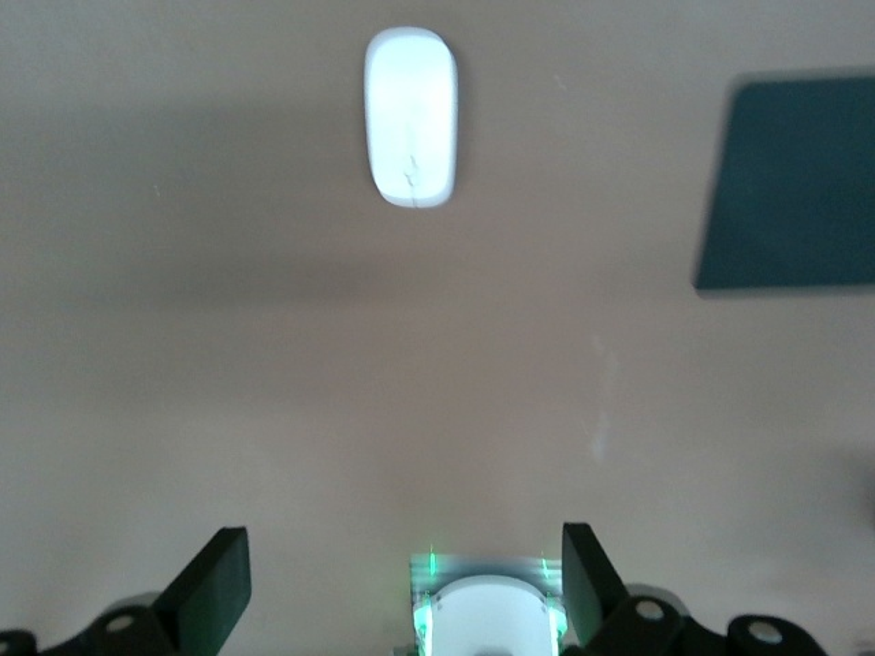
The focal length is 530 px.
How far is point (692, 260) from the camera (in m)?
0.419
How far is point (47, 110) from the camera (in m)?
0.376
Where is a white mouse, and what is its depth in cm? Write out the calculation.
Position in the image: (412, 82)
Edge pixels: (411, 28), (411, 207)
Apparent span = 207 - 28 = 179 px
Actual span ≈ 11.9 cm
Distance from the camera = focal length * actual span / apparent span = 530 * 11.9 / 179 = 35.2 cm
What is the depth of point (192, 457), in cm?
54.6
